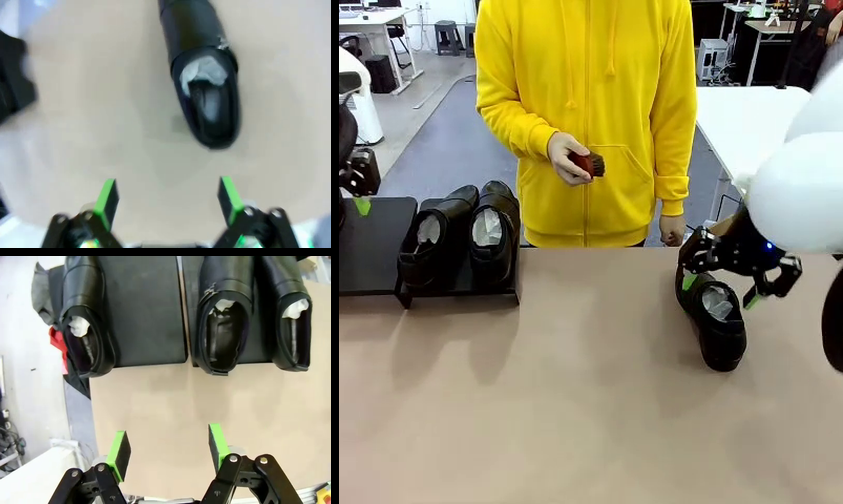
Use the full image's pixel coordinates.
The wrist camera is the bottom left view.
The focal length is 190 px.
closest to lens, point [141, 454] or point [50, 370] = point [141, 454]
point [252, 436] / the stand located at [144, 307] distance (centimetres) = 37.4
camera-to-stand located at [144, 307] distance (centimetres) = 32.8
point [204, 363] depth from viewpoint (centimetres) = 27.6
point [204, 363] / point [79, 402] distance (centimetres) = 147.8
estimated depth of point [79, 402] (centimetres) = 149.5
point [249, 436] or point [87, 451] nearer camera = point [249, 436]
